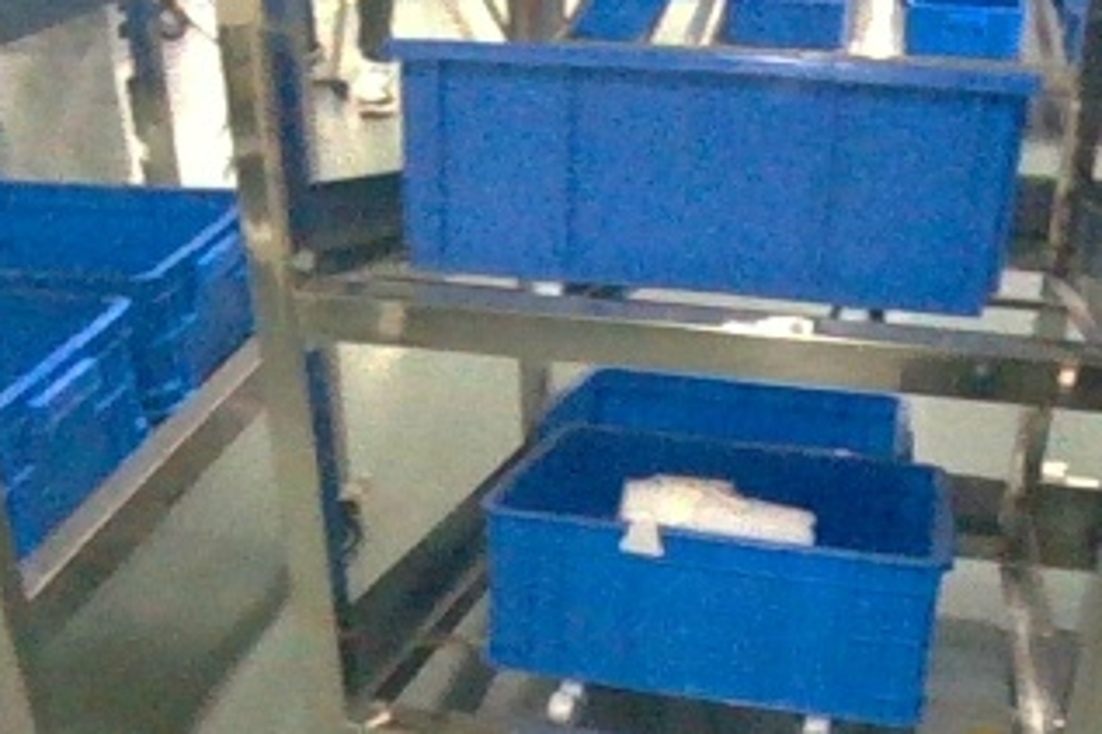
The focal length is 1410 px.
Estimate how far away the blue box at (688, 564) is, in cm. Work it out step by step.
Real span ≈ 40.6 cm
Endpoints: (490, 537), (938, 600)
Apparent span = sqrt((938 - 490)^2 + (600 - 537)^2) = 452 px
Distance = focal length * real span / apparent span = 1410 * 40.6 / 452 = 126.7 cm
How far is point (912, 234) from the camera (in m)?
1.013
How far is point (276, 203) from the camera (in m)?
1.031
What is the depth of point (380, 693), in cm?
135.8
